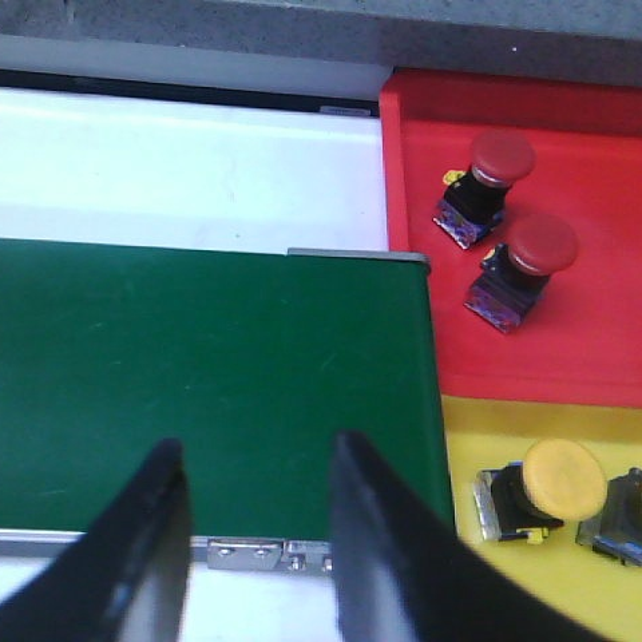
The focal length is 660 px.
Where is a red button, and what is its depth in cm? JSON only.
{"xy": [502, 153], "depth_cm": 39.0}
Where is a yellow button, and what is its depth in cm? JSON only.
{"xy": [563, 478], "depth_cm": 29.8}
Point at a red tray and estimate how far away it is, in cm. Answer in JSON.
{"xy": [602, 341], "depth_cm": 41.6}
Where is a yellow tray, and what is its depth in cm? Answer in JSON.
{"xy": [626, 602], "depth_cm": 34.3}
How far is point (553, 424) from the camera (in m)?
0.38
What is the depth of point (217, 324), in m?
0.33
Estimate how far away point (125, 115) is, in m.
0.48
